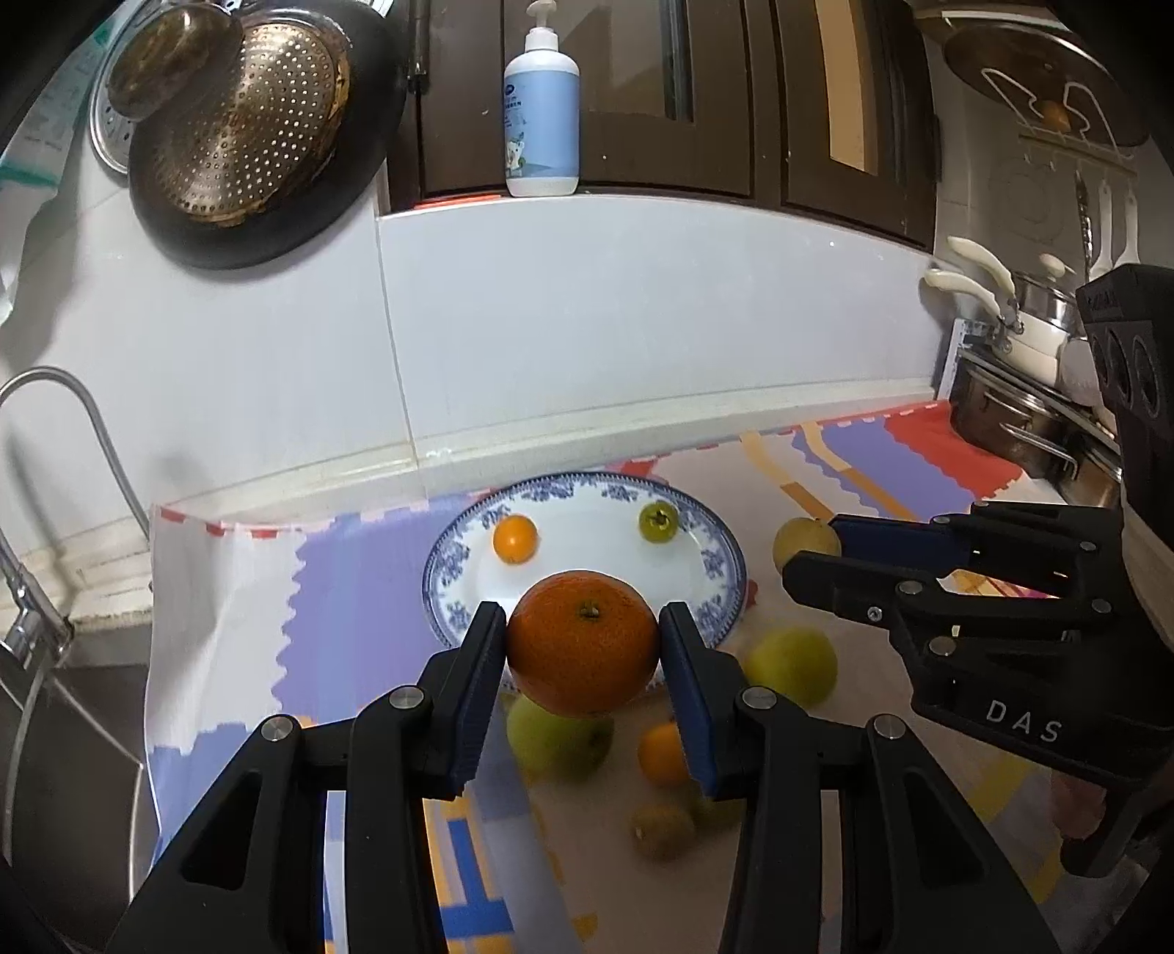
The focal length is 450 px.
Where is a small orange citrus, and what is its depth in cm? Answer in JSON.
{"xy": [516, 538], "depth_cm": 30.9}
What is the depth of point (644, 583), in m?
0.30
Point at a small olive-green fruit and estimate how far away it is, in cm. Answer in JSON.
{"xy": [659, 522], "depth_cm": 32.3}
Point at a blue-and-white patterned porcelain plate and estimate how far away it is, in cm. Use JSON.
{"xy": [705, 544], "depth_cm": 31.7}
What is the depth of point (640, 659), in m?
0.10
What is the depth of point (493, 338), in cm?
33.3
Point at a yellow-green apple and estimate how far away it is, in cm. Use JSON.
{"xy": [558, 734], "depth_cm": 17.2}
